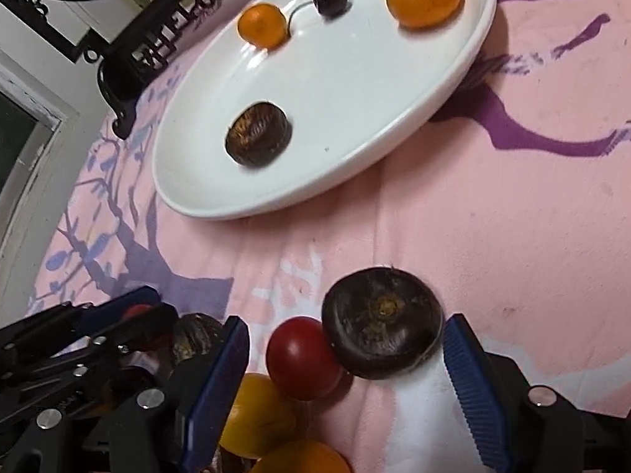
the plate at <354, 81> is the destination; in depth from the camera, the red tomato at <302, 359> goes farther
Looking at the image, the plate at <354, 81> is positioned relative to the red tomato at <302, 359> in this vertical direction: up.
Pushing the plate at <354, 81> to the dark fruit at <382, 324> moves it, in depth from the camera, closer
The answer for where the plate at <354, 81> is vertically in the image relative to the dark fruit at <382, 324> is up.
